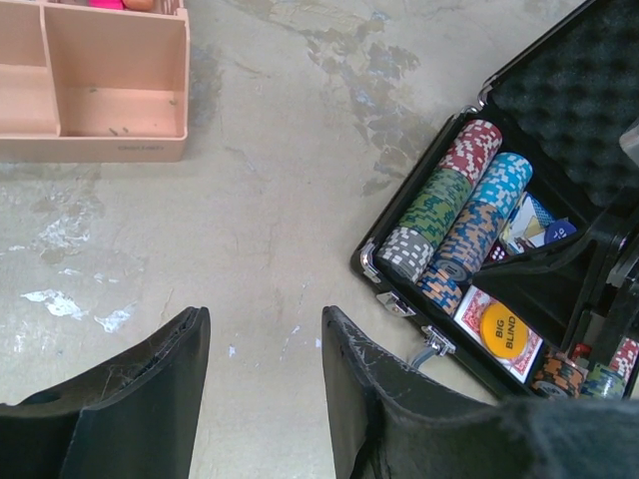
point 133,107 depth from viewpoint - 32.5 centimeters
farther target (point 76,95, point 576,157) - point 576,157
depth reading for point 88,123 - 30.9 centimeters
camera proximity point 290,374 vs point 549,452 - point 549,452
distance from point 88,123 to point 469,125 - 33.2 centimeters
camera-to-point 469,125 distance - 41.5 centimeters
